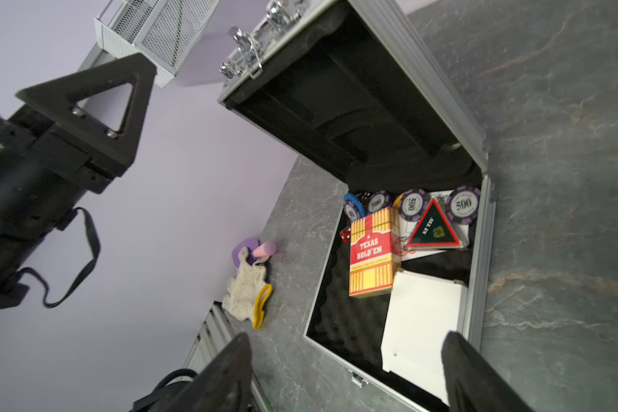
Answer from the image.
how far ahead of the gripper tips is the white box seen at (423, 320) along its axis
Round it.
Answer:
~10 cm
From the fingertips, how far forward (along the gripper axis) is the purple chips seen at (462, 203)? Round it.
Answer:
~18 cm
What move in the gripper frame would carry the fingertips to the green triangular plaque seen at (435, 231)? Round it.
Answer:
right 9 cm, down 6 cm, forward 17 cm
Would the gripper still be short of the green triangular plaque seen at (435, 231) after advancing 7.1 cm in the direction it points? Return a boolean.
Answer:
true
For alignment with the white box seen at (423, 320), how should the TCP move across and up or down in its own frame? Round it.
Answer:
right 7 cm, down 11 cm
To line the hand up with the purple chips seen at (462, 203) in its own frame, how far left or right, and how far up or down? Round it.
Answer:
right 12 cm, down 4 cm
